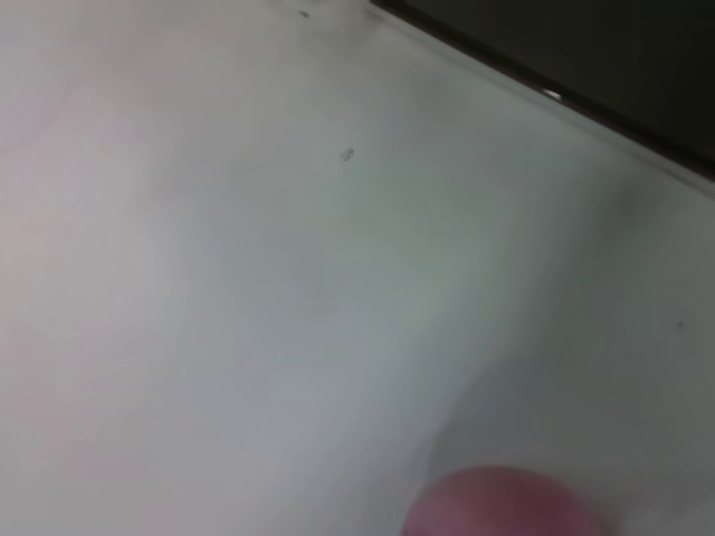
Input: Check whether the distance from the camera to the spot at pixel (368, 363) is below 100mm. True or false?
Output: False.
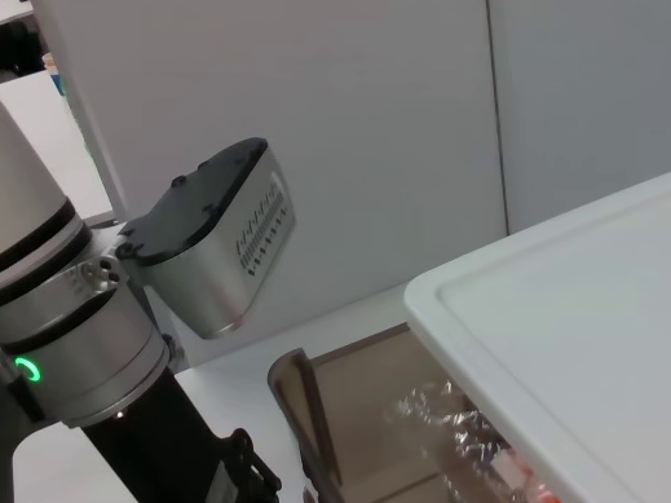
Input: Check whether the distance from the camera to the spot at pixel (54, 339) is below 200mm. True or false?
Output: False.
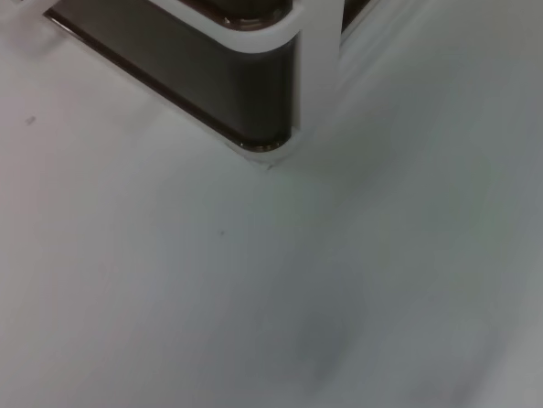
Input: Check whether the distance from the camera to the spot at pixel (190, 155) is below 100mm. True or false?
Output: False.
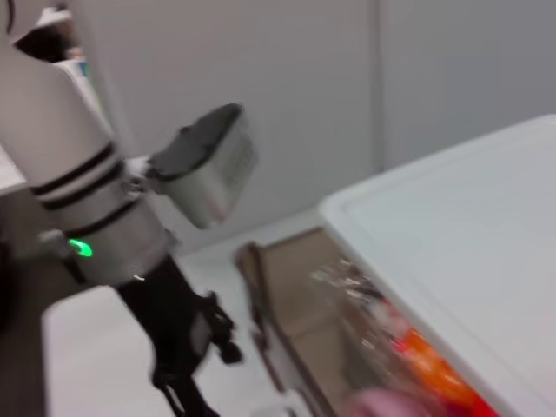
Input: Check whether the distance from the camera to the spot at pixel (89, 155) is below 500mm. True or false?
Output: True.
